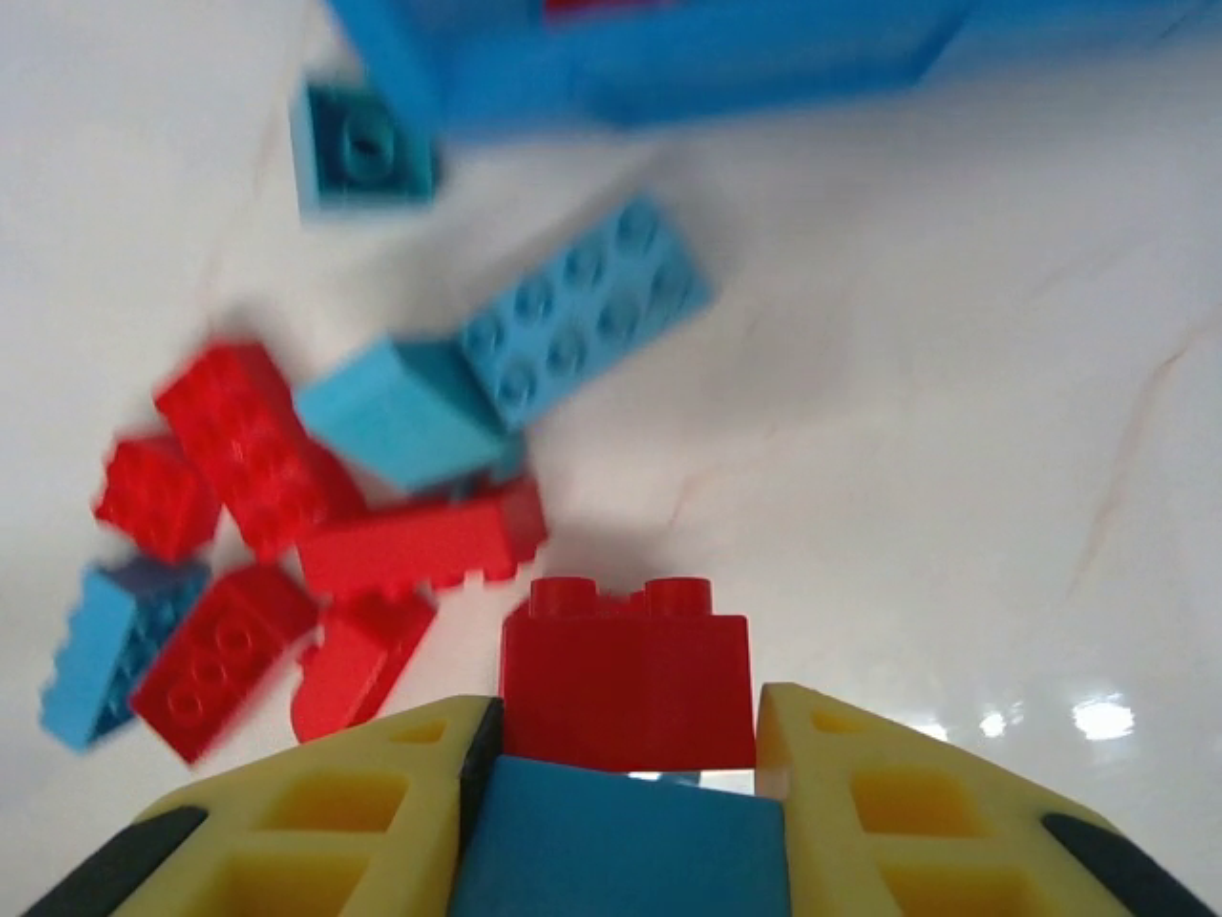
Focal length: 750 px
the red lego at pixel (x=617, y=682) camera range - 8.9 cm
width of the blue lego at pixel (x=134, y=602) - 2.9 cm
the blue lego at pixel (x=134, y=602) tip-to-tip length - 6.6 cm
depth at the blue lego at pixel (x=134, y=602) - 23.0 cm
